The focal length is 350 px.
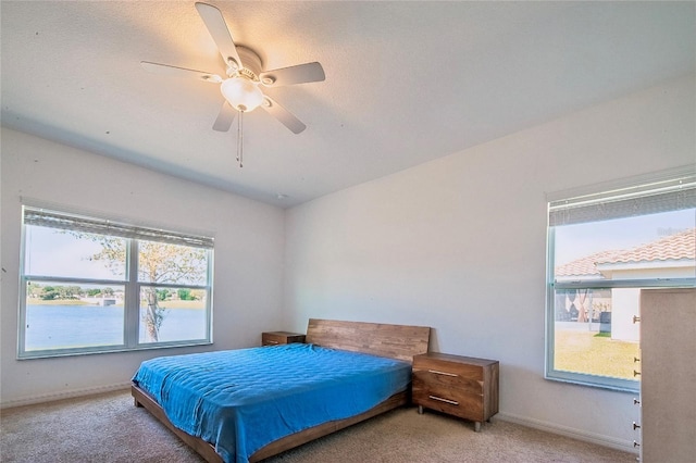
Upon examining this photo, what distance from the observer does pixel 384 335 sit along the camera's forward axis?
4.13 m

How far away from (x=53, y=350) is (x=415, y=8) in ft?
15.0

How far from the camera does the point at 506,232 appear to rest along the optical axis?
3.33 meters

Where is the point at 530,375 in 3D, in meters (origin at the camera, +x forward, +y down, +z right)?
(3.04, 1.25, 1.59)

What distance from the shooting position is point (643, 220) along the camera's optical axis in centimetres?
267

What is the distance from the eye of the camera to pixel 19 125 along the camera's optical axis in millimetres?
3320

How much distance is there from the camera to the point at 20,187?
3.48 m

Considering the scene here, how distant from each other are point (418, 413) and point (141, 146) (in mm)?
3881

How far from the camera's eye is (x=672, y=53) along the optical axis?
2.24 meters

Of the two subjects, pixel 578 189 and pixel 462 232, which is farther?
pixel 462 232

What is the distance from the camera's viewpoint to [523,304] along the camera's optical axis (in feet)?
10.3

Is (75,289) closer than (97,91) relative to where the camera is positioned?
No

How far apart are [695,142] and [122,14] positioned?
376cm

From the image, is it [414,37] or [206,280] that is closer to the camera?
[414,37]

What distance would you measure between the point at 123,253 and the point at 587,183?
492 centimetres

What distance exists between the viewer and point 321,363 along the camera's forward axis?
345cm

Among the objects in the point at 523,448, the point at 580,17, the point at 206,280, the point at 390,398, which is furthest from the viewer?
the point at 206,280

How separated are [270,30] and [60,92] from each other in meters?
1.91

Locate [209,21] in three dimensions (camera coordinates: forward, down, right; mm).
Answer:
(1638, -987, -651)

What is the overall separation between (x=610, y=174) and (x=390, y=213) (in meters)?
2.23

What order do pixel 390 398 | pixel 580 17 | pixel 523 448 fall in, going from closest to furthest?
pixel 580 17, pixel 523 448, pixel 390 398

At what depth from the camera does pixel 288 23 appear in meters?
1.99

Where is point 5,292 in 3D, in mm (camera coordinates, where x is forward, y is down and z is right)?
(3357, 591, -3290)
